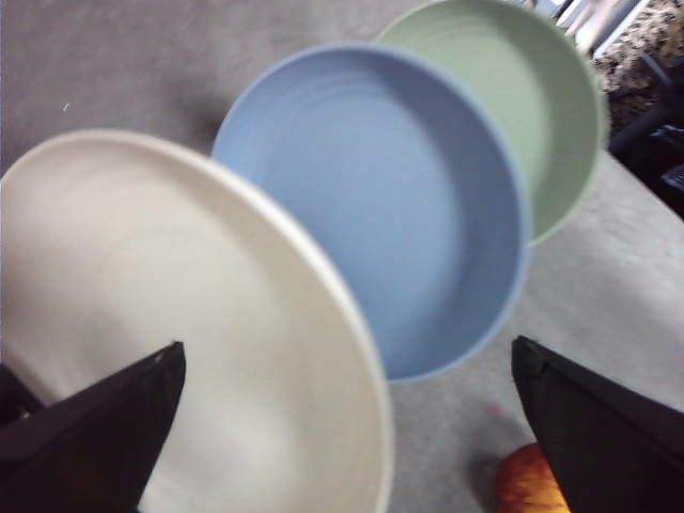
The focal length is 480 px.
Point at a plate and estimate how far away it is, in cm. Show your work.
Location: (386, 160)
Edges: (288, 59), (498, 324)
Size in pixels = sqrt((498 - 288)^2 + (324 - 59)^2) = 338 px
Real size ≈ 18.5 cm
Depth = focal length * real size / size in pixels = 480 * 18.5 / 338 = 26.3 cm
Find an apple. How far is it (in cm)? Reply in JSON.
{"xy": [528, 488], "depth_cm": 30.6}
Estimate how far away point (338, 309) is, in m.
0.166
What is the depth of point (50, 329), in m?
0.230
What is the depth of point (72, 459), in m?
0.085
